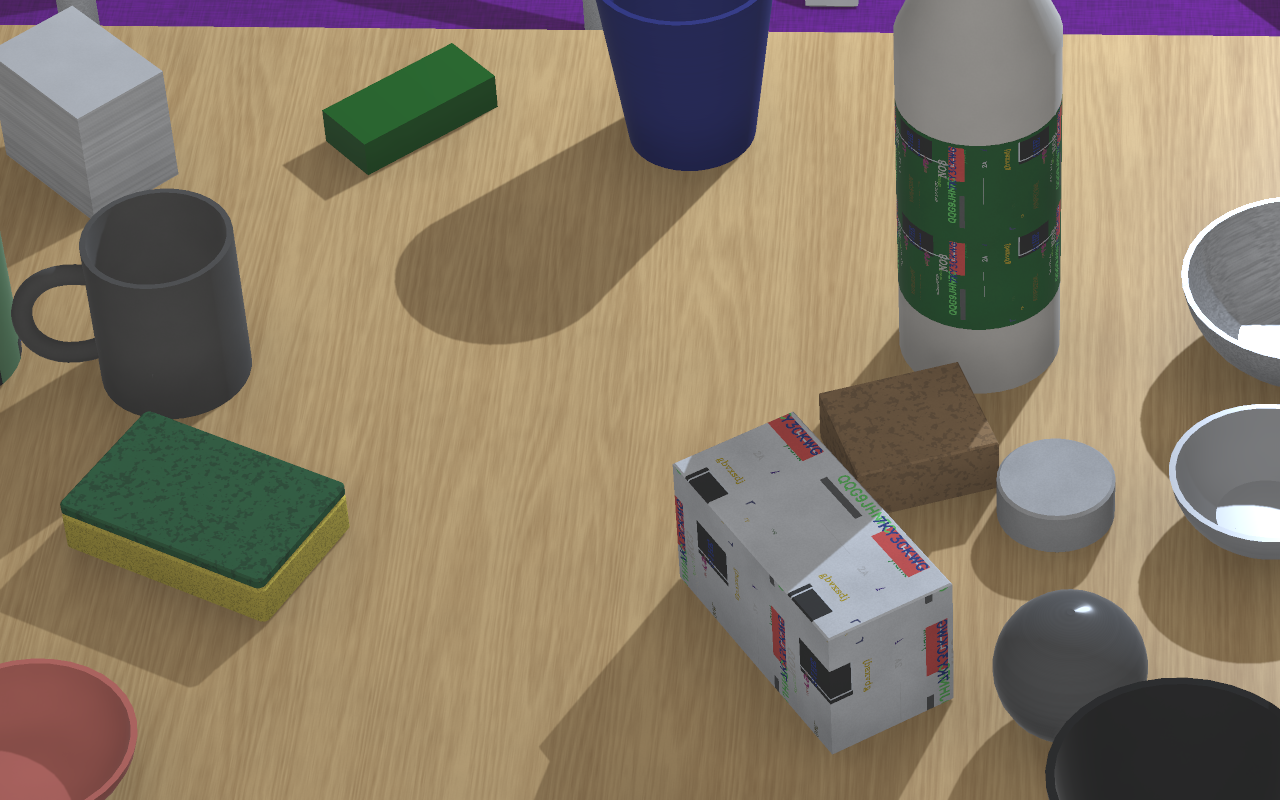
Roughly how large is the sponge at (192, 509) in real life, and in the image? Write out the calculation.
Real span ≈ 11.6 cm
Opposite edges: (90, 470), (321, 559)
Apparent span = √((321 − 90)² + (559 − 470)²) = 248 px
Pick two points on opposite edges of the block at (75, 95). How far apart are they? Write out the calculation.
Real span ≈ 9.7 cm
Opposite edges: (39, 23), (125, 195)
Apparent span = √((125 − 39)² + (195 − 23)²) = 192 px
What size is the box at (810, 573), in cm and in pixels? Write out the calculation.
Real span ≈ 15.1 cm
Opposite edges: (704, 450), (926, 709)
Apparent span = √((926 − 704)² + (709 − 450)²) = 341 px
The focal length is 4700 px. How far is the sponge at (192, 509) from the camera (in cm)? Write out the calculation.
Depth = focal length × real span ÷ apparent span = 4700 × 11.6 ÷ 248 = 219.8 cm
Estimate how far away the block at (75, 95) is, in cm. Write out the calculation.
Depth = focal length × real span ÷ apparent span = 4700 × 9.7 ÷ 192 = 237.4 cm
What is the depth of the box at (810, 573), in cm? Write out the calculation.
Depth = focal length × real span ÷ apparent span = 4700 × 15.1 ÷ 341 = 208.1 cm
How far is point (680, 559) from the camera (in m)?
2.112
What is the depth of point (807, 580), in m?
2.015
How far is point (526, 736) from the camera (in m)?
2.055
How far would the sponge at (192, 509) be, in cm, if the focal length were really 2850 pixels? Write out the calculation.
Depth = focal length × real span ÷ apparent span = 2850 × 11.6 ÷ 248 = 133.3 cm
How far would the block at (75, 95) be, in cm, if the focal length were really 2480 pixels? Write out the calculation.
Depth = focal length × real span ÷ apparent span = 2480 × 9.7 ÷ 192 = 125.3 cm
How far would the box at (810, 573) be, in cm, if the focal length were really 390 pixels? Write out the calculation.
Depth = focal length × real span ÷ apparent span = 390 × 15.1 ÷ 341 = 17.3 cm
